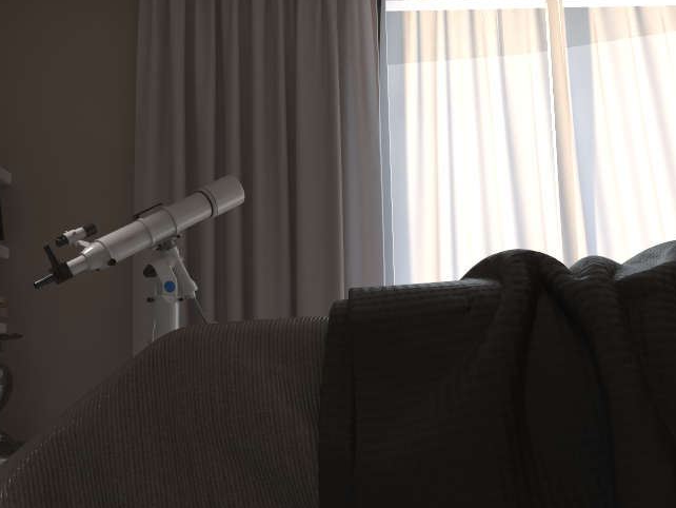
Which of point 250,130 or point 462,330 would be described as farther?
point 250,130

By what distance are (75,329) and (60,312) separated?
0.10 m

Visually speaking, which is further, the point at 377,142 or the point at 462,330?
the point at 377,142

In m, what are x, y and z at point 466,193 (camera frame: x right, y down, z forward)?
(0.56, -0.26, 3.96)

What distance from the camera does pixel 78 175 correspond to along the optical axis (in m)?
4.16

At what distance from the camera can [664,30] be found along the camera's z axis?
13.3ft

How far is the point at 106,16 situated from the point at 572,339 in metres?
4.00

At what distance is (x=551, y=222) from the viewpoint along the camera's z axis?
3.98 metres

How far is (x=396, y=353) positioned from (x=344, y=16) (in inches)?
145

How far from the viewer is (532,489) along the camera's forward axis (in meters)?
0.59

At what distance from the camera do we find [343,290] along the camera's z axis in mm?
3794

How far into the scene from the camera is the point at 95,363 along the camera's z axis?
401 cm

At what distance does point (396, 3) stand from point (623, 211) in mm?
1360

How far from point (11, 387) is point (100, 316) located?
0.47 metres

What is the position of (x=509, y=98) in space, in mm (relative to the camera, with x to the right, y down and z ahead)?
(749, -679, 4007)

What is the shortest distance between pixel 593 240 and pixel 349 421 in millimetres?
3488

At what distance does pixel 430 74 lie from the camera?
4.04 m

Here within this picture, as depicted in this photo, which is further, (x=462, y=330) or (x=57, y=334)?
(x=57, y=334)

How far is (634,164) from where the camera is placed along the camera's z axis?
3940 mm

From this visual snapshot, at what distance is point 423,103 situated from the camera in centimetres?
402

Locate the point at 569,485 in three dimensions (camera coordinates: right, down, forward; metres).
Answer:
(0.15, 0.15, 0.59)
